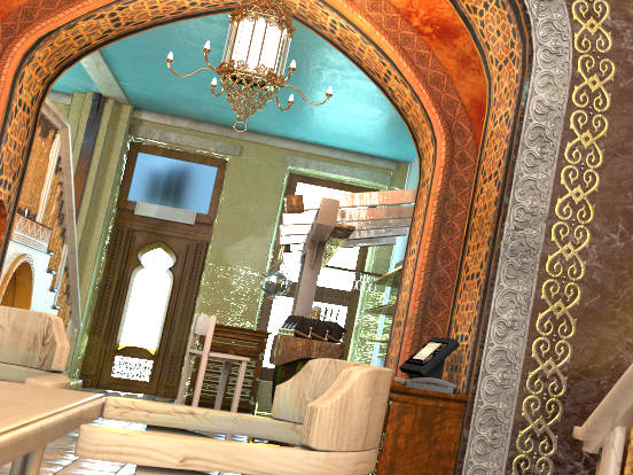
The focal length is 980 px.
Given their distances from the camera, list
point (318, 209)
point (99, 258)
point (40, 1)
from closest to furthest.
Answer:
point (40, 1) → point (318, 209) → point (99, 258)

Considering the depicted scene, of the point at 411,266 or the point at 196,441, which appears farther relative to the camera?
the point at 411,266

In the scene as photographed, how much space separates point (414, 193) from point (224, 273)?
22.6ft

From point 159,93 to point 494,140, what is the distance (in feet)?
31.6

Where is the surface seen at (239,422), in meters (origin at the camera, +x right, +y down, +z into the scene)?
(-0.17, 0.45, 2.45)

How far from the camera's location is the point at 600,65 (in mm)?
5705

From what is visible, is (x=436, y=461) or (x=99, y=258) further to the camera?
(x=99, y=258)

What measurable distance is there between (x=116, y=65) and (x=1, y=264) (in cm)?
505

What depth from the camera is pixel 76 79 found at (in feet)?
50.6

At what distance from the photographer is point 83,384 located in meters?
16.4

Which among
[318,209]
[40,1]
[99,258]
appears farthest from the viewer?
[99,258]

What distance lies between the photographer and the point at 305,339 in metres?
9.92

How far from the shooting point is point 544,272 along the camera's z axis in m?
5.57

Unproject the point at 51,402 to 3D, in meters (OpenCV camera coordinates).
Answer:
(-0.51, 0.34, 2.16)

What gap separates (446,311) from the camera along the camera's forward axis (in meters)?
8.72

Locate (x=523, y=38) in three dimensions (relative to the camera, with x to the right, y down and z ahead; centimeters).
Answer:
(123, -121, 580)

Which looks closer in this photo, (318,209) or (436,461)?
(436,461)

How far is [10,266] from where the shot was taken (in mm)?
10055

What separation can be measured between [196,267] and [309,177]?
7.57ft

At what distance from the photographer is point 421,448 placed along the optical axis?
18.1ft

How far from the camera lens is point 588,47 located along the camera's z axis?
5713 mm

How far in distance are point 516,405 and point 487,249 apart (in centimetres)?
95

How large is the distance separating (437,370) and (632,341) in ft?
3.99
